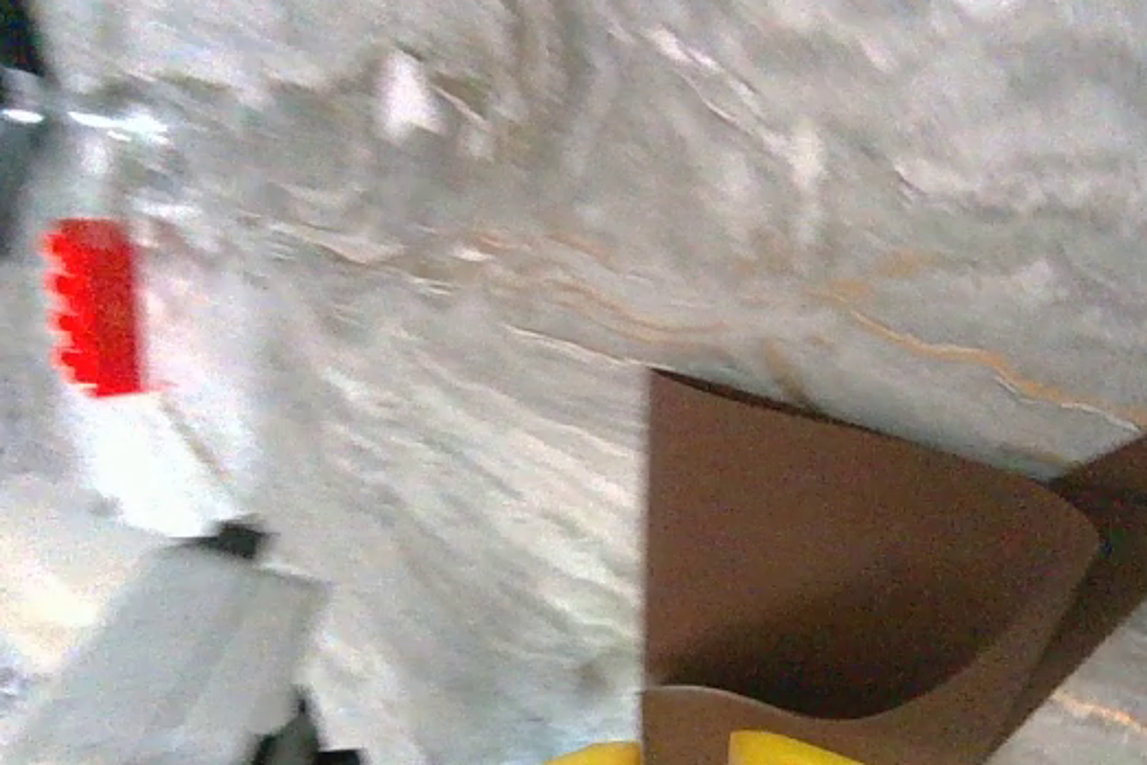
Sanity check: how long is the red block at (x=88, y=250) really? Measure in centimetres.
6.8
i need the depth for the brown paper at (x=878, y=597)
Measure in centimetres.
12.5
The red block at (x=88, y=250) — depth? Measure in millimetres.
317
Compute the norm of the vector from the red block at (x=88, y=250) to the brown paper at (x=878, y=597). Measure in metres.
0.330
